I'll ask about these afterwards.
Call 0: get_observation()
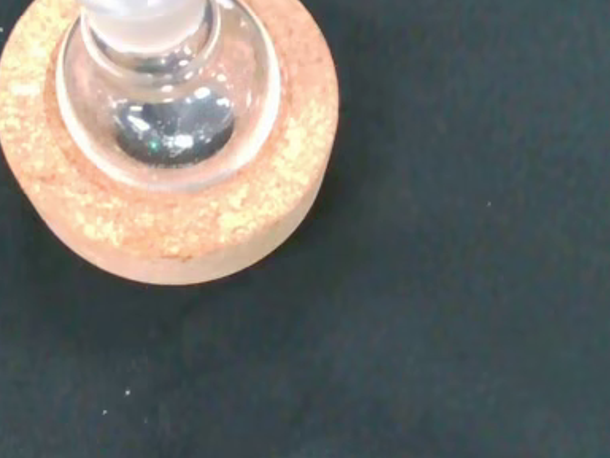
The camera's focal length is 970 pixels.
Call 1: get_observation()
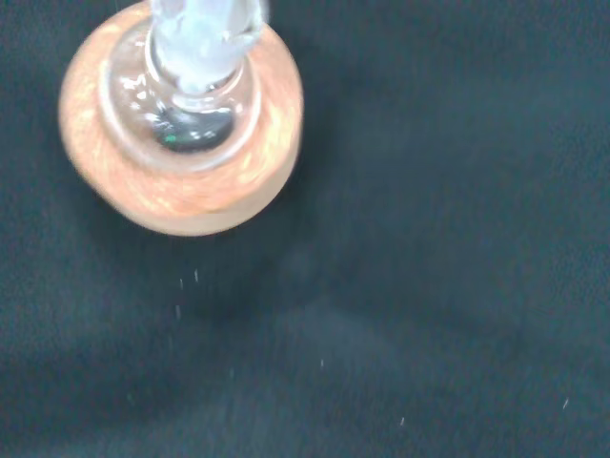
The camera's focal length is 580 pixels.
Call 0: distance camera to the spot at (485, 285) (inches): 9.8
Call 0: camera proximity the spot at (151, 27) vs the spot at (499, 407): spot at (151, 27)
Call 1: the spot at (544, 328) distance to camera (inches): 8.2
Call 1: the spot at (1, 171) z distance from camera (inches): 8.0
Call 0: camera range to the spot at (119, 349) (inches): 9.3
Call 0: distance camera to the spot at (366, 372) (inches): 9.5
